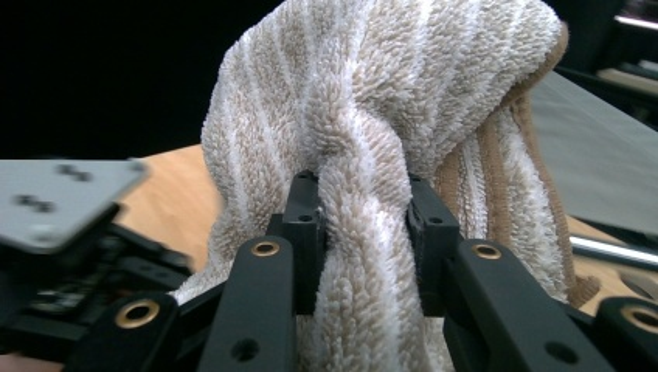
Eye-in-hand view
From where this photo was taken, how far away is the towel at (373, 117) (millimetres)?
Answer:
87 millimetres
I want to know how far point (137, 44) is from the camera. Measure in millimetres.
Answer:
874 millimetres
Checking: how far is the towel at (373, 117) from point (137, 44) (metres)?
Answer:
1.003 metres
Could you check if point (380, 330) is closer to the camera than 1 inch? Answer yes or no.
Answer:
no
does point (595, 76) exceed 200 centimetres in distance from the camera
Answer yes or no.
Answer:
no
